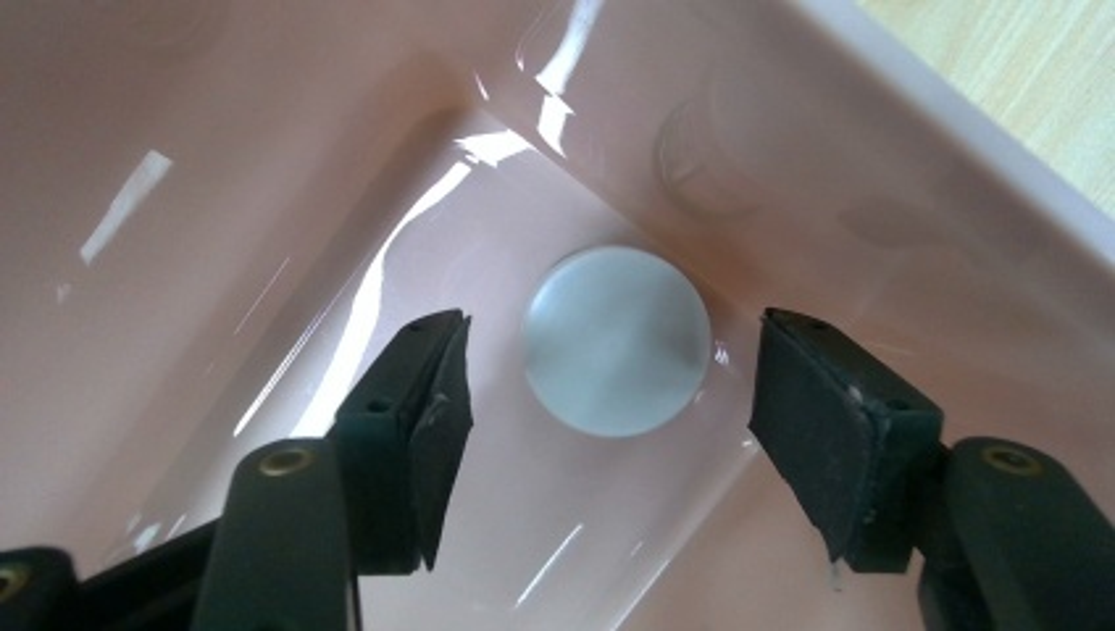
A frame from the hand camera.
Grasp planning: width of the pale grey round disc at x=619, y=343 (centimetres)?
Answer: 5.4cm
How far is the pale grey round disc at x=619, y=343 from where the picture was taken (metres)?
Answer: 0.166m
